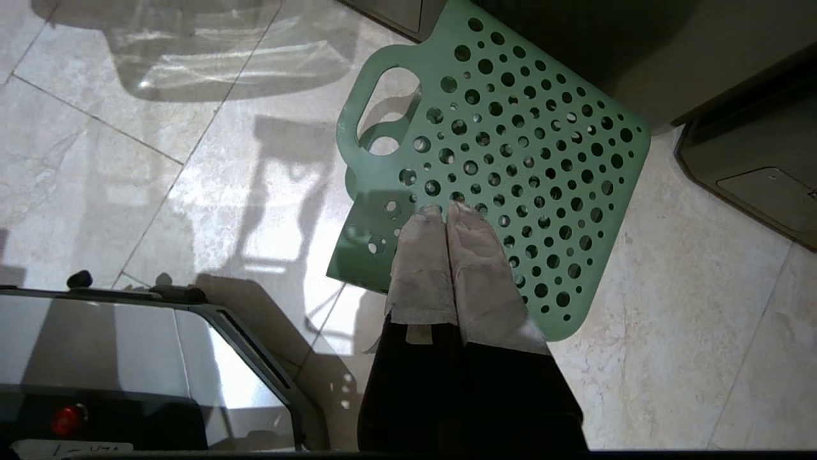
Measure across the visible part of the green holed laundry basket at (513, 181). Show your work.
Real size: about 36.0 cm
Endpoints: (339, 117), (621, 221)
Size in the image = sqrt((621 - 339)^2 + (221 - 117)^2) = 301 px
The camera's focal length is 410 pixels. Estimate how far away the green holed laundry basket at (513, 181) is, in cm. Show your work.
Distance = focal length * real size / size in the image = 410 * 36.0 / 301 = 49.0 cm
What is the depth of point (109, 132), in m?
0.703
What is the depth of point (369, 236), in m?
0.448
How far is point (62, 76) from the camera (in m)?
0.707
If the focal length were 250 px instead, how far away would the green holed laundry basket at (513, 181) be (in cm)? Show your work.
Distance = focal length * real size / size in the image = 250 * 36.0 / 301 = 29.9 cm
